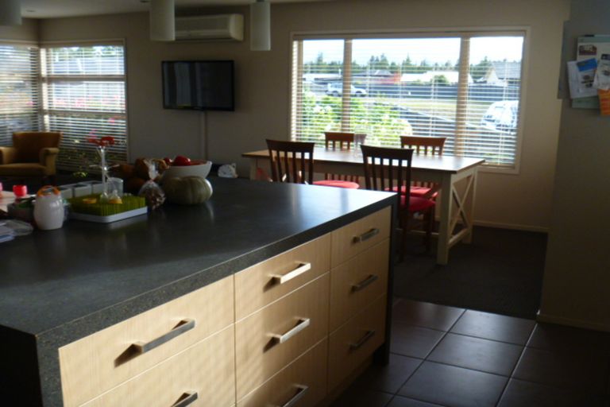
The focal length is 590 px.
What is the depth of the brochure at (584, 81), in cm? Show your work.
Opposite edges: (582, 59), (582, 98)
True size ≈ 21.7 cm
Size in the image = 98 - 59 = 39 px
Distance = focal length × true size / size in the image = 590 × 21.7 / 39 = 328.3 cm
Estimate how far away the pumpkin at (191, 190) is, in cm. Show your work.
Opposite edges: (163, 189), (213, 189)
True size ≈ 21.3 cm
Size in the image = 213 - 163 = 50 px
Distance = focal length × true size / size in the image = 590 × 21.3 / 50 = 251.3 cm
